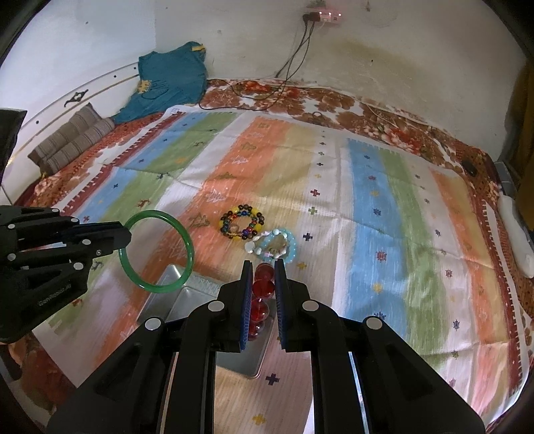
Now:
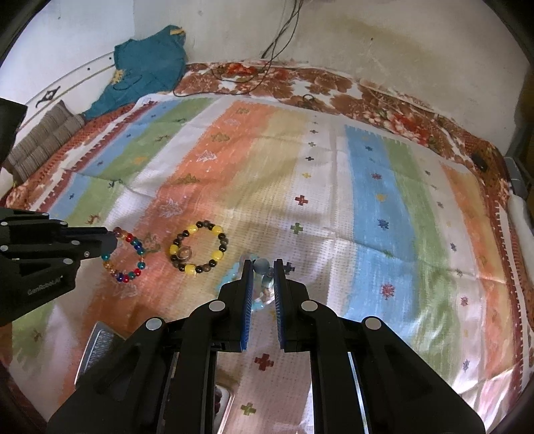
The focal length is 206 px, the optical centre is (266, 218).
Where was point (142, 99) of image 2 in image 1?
[170, 109]
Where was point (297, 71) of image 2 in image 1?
[306, 90]
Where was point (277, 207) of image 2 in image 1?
[298, 197]
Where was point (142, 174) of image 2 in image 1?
[186, 170]
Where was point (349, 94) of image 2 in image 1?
[352, 111]
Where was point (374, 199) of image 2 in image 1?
[369, 194]
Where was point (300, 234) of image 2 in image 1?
[315, 214]
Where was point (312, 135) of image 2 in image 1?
[321, 146]
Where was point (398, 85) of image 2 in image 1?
[395, 101]
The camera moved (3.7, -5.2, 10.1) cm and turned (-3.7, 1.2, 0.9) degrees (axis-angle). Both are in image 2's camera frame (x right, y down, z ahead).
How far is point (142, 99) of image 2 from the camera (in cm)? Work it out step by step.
In image 1: (170, 109)
Lens distortion: too large to triangulate
Estimated depth ≈ 56.2 cm
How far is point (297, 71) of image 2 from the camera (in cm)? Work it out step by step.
In image 1: (306, 90)
Lens distortion: too large to triangulate
Estimated depth ≈ 65.6 cm
